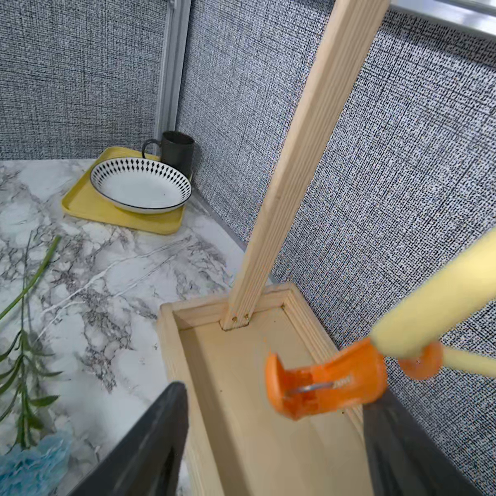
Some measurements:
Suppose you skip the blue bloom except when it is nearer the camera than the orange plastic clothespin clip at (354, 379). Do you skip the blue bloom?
Yes.
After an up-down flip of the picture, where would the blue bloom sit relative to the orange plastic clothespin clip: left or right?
Left.
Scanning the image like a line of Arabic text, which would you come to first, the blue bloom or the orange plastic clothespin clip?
The orange plastic clothespin clip.
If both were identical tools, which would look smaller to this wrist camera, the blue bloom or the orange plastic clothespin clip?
The blue bloom.
